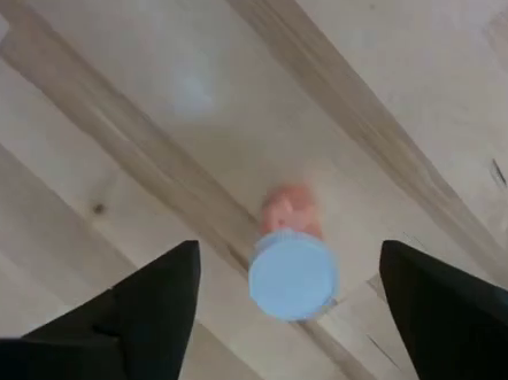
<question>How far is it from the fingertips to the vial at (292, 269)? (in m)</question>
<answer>0.003 metres.</answer>
